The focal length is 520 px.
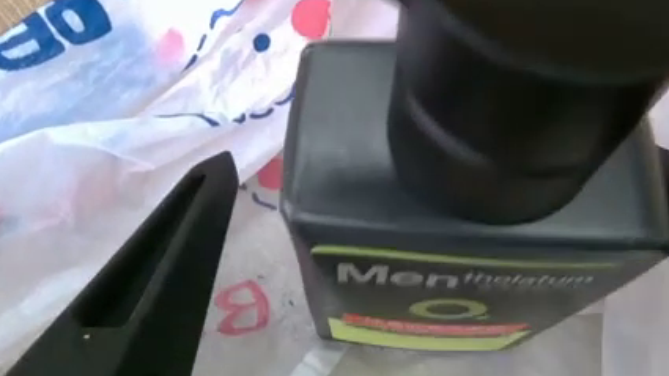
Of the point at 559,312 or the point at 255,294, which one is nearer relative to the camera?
the point at 559,312

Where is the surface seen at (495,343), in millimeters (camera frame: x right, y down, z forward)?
(42, 41, 130)

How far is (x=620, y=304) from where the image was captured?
145 millimetres

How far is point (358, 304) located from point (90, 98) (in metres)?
0.10

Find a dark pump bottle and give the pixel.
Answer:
[476,239]

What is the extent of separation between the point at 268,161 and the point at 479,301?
3.63 inches

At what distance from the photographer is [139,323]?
0.255 feet

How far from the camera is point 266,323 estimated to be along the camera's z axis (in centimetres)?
14.9

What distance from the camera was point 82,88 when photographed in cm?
14.9

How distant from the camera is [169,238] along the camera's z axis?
9.8 centimetres

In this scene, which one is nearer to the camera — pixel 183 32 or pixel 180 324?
pixel 180 324

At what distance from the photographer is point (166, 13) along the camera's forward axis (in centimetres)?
15.1

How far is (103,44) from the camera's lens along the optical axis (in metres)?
0.15

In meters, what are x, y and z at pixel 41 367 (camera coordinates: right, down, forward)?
(-0.038, 0.024, 0.072)

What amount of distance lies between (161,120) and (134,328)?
0.320ft

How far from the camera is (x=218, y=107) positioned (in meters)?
0.17

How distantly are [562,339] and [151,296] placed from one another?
0.371ft

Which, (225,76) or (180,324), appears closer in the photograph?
(180,324)
